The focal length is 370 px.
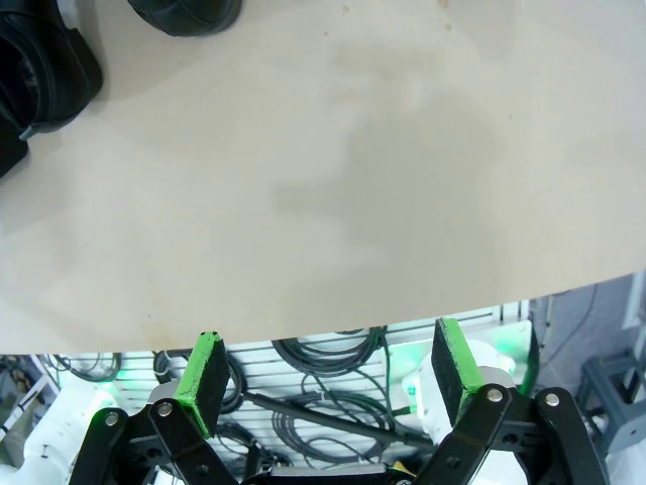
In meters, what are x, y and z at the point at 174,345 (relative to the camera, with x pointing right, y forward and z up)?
(-0.183, 0.411, -0.113)

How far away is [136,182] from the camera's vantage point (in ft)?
1.063

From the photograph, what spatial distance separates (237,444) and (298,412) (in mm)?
214

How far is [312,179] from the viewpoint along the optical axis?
1.003 feet

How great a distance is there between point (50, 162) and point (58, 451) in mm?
587

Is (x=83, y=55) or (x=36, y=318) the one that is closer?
(x=83, y=55)

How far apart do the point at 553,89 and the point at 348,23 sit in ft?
0.589

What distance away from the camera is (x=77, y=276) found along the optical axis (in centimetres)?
38.8

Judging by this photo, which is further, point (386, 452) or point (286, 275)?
point (386, 452)

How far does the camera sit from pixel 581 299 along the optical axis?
127.3cm

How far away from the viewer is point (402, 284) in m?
0.339

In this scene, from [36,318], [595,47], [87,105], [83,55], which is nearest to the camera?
[595,47]

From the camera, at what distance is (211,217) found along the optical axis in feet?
1.090

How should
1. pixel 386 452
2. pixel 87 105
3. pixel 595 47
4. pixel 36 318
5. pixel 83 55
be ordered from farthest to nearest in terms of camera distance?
pixel 386 452 → pixel 36 318 → pixel 87 105 → pixel 83 55 → pixel 595 47

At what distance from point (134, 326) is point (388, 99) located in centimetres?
38.4

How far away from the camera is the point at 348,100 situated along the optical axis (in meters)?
0.274

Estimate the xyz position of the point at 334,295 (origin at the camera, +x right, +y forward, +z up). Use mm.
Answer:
(10, 352, -42)

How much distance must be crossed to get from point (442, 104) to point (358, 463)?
27.98 inches

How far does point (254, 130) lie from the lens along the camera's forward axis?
29.2 centimetres

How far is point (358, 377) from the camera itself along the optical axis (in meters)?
0.587

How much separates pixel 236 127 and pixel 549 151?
10.72 inches

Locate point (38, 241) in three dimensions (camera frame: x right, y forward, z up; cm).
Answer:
(-37.3, 37.4, 1.3)

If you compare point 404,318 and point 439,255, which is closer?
point 439,255
